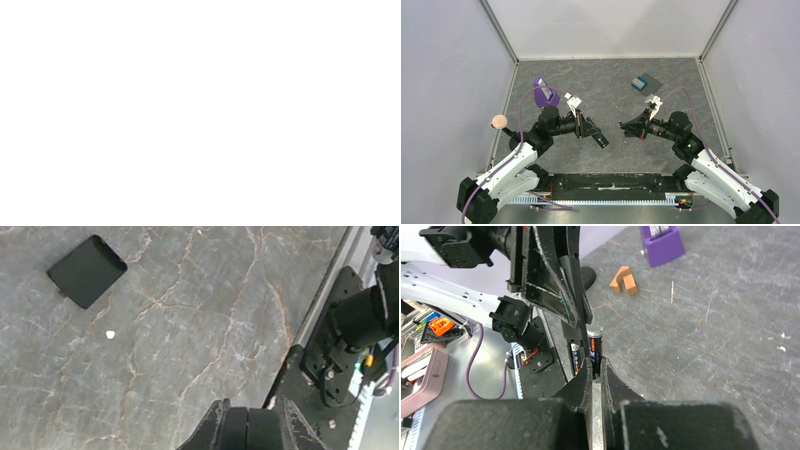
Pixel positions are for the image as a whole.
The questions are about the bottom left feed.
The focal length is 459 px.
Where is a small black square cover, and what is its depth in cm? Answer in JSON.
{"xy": [86, 271], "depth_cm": 35.3}
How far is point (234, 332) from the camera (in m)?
0.445
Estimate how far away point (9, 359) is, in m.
0.298
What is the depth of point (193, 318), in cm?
41.7
